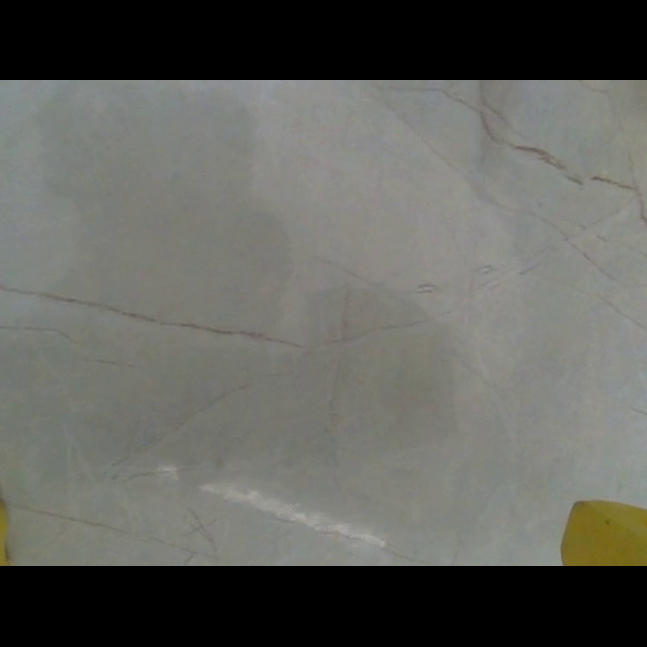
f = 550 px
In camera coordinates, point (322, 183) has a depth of 0.089 m.
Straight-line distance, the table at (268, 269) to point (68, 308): 0.032 m.
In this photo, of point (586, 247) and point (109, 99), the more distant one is point (586, 247).
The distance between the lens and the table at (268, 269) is 0.091 m.
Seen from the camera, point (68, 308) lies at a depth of 0.083 m.
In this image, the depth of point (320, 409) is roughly 0.100 m.
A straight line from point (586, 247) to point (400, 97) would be 0.047 m long.
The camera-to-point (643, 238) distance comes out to 0.111 m.
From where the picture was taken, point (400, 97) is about 0.089 m away.
